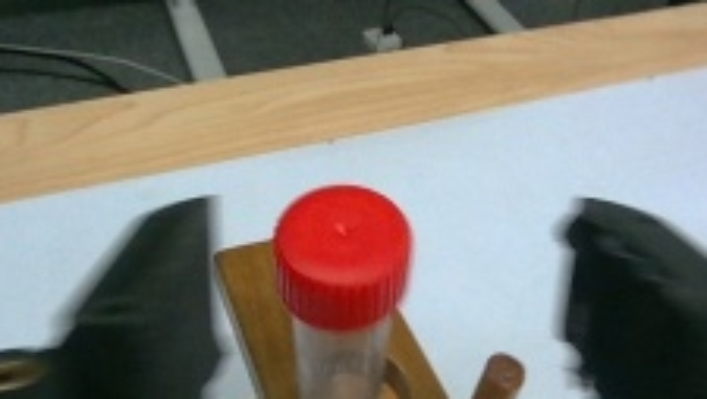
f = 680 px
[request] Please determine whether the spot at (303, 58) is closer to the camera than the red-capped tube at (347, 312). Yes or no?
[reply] No.
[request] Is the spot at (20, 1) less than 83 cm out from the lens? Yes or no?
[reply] No.
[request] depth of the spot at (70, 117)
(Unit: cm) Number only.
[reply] 36.4
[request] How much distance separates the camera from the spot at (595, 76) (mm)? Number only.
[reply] 439
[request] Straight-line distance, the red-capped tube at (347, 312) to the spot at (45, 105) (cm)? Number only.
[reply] 141.4
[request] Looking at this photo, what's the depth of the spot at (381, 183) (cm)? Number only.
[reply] 31.5
